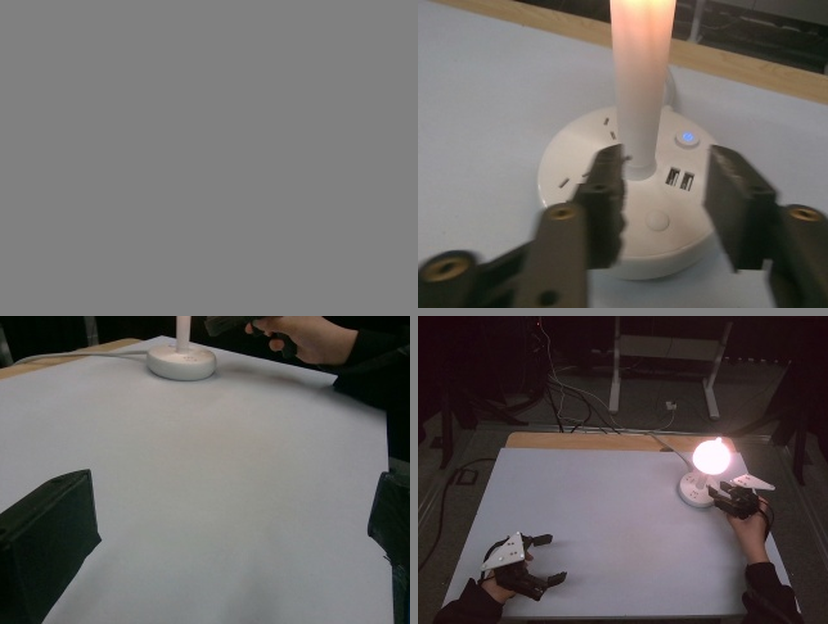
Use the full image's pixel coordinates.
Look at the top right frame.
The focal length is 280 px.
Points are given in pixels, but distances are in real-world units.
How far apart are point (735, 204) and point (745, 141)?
0.535 ft

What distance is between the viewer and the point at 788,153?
215 millimetres

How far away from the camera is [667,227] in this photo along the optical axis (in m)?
0.140

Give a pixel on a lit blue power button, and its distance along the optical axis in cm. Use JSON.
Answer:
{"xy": [687, 137], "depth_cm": 17.9}

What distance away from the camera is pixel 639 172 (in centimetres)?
15.6

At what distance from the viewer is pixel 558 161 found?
0.170m

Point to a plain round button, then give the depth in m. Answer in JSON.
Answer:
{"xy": [658, 220], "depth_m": 0.142}

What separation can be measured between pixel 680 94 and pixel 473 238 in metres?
0.200

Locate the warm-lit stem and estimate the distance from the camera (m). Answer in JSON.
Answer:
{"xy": [642, 82], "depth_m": 0.100}

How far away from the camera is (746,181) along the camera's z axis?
7.7 cm

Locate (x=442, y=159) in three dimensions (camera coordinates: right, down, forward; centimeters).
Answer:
(-12.9, 0.4, 20.7)

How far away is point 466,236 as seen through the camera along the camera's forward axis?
0.168 m

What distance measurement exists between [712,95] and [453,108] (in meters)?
0.232

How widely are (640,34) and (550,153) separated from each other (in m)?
0.103

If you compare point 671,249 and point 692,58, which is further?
point 692,58

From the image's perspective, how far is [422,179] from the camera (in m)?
0.195

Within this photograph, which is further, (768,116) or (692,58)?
(692,58)

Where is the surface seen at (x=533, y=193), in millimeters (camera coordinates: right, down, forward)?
(-59, 26, 188)

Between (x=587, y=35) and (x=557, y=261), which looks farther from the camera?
(x=587, y=35)

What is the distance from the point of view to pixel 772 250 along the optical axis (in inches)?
2.78
